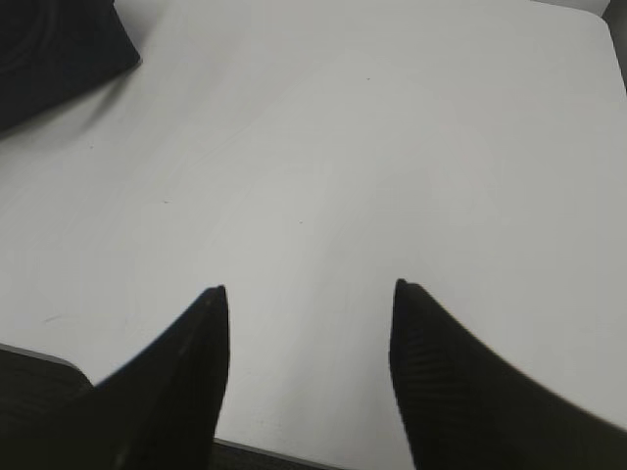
### What's the camera depth reading for point (404, 164) (inches)?
Approx. 18 inches.

### Say the depth of point (216, 51). Report lengths in inches.
Approx. 21 inches.

### Point (108, 64) to point (254, 90), how far (inches)?
Approx. 6 inches.

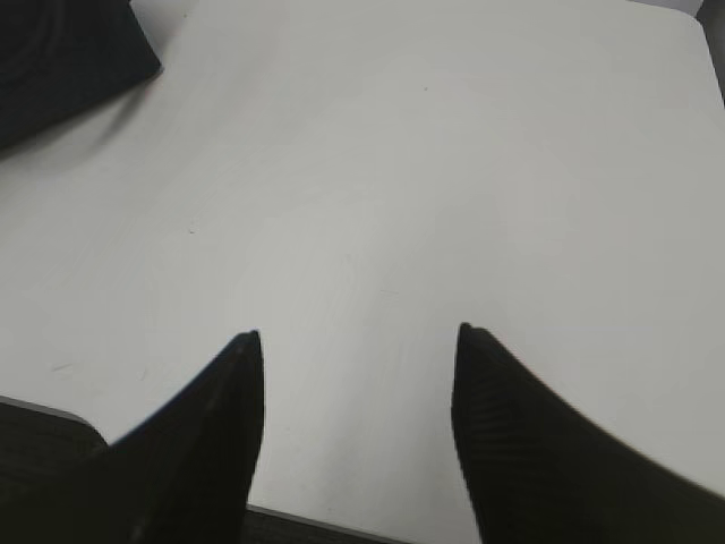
### What's the camera depth reading for point (642, 295) (inches)?
Approx. 16 inches.

### Say the depth of point (239, 330). Report lengths in inches.
Approx. 14 inches.

### Point (239, 330) to point (177, 385), how far (inches)?
Approx. 2 inches.

